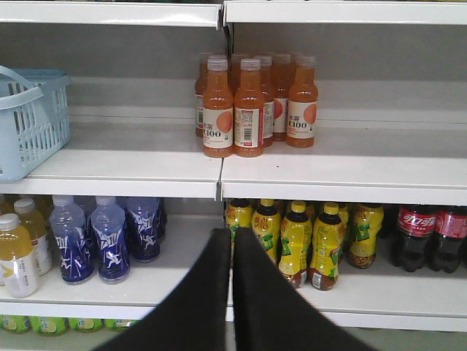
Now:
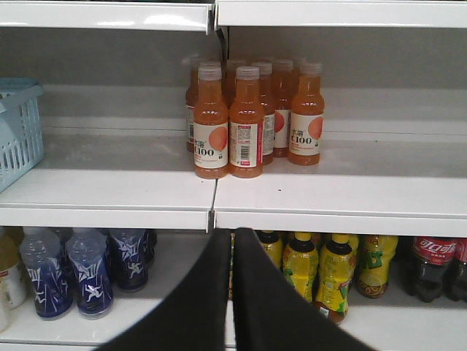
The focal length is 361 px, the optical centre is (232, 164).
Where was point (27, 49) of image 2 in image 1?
[53, 45]
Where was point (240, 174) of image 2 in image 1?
[243, 154]
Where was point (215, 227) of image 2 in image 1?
[222, 196]
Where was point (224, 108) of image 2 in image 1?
[229, 95]
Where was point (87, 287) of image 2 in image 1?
[108, 254]
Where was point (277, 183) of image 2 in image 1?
[276, 161]
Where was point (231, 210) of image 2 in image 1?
[236, 182]
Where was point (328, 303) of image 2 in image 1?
[321, 269]
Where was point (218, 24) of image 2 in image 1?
[226, 21]
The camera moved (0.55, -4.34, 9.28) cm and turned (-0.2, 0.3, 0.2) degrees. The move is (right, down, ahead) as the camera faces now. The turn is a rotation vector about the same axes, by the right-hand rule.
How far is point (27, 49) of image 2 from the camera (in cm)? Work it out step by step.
Match in image 1: (53, 45)
Lens distortion: small
Corrected for the turn = (53, 45) rotated by (0.2, -0.3, -0.2) degrees = (50, 44)
Parallax in x = 50 - 27 = 23 px
Pixels from centre = 50 - 232 = -182 px
Depth = (focal length · move right - pixels from centre · move ahead) / parallax = (361 · 0.55 - (-182) · 9.28) / 23 = (198.55 - (-1688.96)) / 23 = 1887.51 / 23 = 82.1 cm
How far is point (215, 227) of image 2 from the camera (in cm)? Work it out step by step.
Match in image 1: (222, 196)
Lens distortion: small
Corrected for the turn = (222, 196) rotated by (0.2, -0.3, -0.2) degrees = (220, 195)
Parallax in y = 195 - 227 = -32 px
Pixels from centre = 195 - 164 = 31 px
Depth = (focal length · move down - pixels from centre · move ahead) / parallax = (361 · (-4.34) - 31 · 9.28) / (-32) = (-1566.74 - 287.68) / (-32) = -1854.42 / (-32) = 58.0 cm
